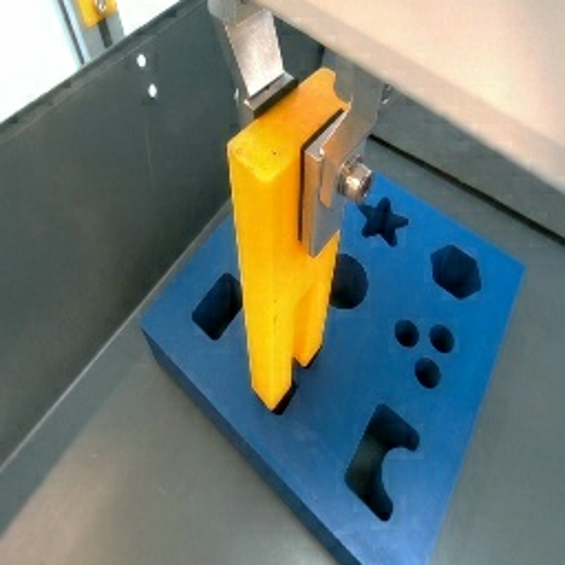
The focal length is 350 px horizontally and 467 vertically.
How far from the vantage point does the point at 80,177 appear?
262mm

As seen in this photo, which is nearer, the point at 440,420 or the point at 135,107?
the point at 440,420

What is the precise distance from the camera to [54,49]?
28.8cm

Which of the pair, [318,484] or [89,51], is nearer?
[318,484]

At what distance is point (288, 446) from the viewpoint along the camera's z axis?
0.222 metres

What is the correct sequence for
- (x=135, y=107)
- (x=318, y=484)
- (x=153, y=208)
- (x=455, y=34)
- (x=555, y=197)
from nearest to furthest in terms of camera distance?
(x=455, y=34)
(x=318, y=484)
(x=135, y=107)
(x=153, y=208)
(x=555, y=197)

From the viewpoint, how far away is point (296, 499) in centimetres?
21.7

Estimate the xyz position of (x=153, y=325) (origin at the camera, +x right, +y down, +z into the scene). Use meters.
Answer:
(-0.094, 0.025, 0.262)

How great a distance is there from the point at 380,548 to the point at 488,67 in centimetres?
19.9

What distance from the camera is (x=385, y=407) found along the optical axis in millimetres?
236

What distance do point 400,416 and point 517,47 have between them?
0.664 ft

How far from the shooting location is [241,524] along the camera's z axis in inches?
9.70

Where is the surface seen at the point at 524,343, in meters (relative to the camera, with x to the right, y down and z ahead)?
(0.226, 0.042, 0.311)

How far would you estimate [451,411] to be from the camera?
23.3 cm

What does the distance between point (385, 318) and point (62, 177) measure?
25.5cm

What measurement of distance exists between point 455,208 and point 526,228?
2.93 inches

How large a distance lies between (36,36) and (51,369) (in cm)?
20.4

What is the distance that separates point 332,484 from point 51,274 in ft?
0.767

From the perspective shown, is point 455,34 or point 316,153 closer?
point 455,34

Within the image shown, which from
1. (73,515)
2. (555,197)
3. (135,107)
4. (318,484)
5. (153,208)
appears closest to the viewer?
(318,484)

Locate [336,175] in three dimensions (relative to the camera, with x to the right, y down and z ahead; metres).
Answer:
(0.020, -0.026, 0.112)

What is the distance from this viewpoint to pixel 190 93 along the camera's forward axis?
32.1 cm

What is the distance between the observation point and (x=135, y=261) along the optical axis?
1.040ft
